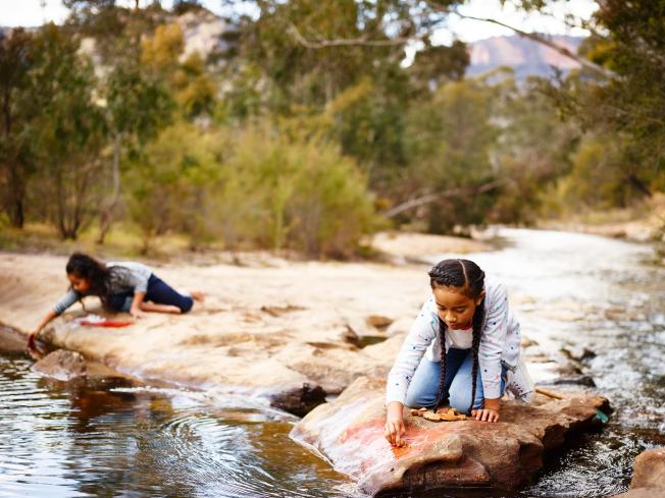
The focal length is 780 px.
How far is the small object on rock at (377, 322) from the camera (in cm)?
987.5
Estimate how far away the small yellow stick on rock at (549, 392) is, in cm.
551.6
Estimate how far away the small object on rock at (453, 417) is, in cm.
443.0
